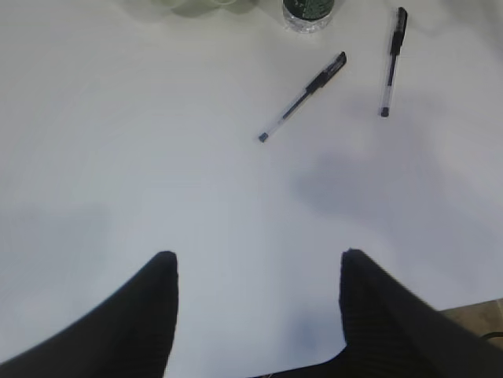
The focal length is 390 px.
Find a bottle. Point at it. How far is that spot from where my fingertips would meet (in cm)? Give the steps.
Where the fingertips would meet: pixel (259, 278), depth ≈ 12.0 cm
Bottle: pixel (306, 16), depth ≈ 44.5 cm
Forward = object depth - fingertip depth = 44.5 - 12.0 = 32.5 cm
Right of the fingertips ≈ 6.1 cm
Down from the fingertips ≈ -21.5 cm
Straight-line distance = sqrt(forward^2 + right^2 + down^2) = sqrt(32.5^2 + 6.1^2 + (-21.5)^2) = 39.4 cm
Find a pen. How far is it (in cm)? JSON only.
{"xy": [334, 67], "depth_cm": 45.9}
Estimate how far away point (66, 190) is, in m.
0.409
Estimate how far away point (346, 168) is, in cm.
43.0
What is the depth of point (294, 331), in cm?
38.0
